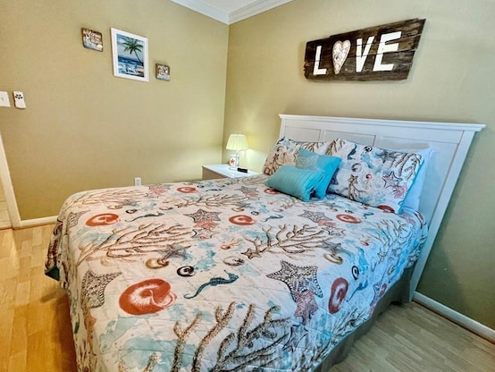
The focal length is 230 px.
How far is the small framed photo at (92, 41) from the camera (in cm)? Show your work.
Endpoints: (81, 28), (102, 51)
Real size ≈ 29.8 cm
Apparent size = √((102 − 81)² + (51 − 28)²) = 31 px
Distance from the camera = focal length × real size / apparent size = 230 × 29.8 / 31 = 221.1 cm
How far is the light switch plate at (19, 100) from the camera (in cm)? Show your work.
Endpoints: (18, 90), (21, 109)
Real size ≈ 16.0 cm
Apparent size = √((21 − 18)² + (109 − 90)²) = 19 px
Distance from the camera = focal length × real size / apparent size = 230 × 16.0 / 19 = 193.7 cm
